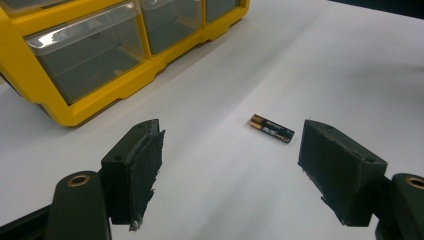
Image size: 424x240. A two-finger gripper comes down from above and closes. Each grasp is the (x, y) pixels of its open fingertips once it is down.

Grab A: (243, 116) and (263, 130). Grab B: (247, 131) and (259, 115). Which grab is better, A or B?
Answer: B

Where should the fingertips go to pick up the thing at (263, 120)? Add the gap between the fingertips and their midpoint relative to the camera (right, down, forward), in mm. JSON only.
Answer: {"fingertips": [[260, 150], [276, 114]], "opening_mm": 58, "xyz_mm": [66, 13, 250]}

